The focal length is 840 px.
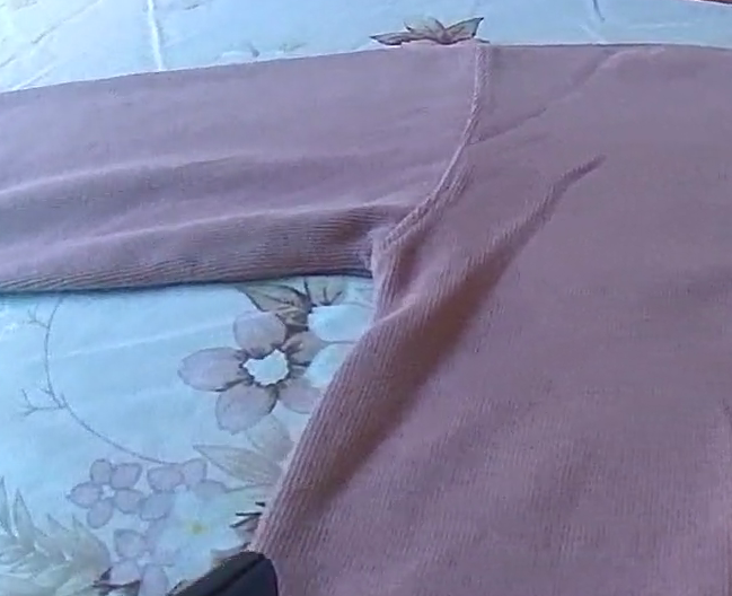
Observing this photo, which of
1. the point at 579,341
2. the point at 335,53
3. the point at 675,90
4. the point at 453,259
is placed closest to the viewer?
the point at 579,341

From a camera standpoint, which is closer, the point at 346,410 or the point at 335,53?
the point at 346,410

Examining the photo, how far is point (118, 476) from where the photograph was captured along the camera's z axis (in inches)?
9.32

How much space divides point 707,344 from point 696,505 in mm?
65

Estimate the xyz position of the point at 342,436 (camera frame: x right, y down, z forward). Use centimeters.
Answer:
(-0.7, 3.8, 23.5)

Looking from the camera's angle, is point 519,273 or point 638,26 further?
point 638,26

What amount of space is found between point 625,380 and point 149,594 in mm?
151

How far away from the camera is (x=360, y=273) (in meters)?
0.30

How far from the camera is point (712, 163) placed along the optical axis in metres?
0.34

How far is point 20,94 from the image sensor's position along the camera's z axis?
17.06 inches

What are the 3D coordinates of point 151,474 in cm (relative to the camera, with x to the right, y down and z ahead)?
(-6.3, 5.0, 23.7)

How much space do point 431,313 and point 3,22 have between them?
41.2 cm

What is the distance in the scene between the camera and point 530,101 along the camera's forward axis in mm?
385

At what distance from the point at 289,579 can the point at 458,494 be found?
0.166ft

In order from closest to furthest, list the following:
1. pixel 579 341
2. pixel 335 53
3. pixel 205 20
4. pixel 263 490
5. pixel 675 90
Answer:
pixel 263 490
pixel 579 341
pixel 675 90
pixel 335 53
pixel 205 20

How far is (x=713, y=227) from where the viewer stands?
11.87 inches

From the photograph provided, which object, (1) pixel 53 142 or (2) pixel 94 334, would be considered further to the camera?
(1) pixel 53 142

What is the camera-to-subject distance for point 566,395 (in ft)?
0.80

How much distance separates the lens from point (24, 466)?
0.24 m

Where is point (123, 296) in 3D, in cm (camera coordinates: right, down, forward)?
(-9.0, -0.2, 30.3)

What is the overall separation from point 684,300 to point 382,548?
0.14 meters

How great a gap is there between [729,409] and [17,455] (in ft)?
0.72

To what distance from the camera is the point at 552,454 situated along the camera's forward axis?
227 millimetres
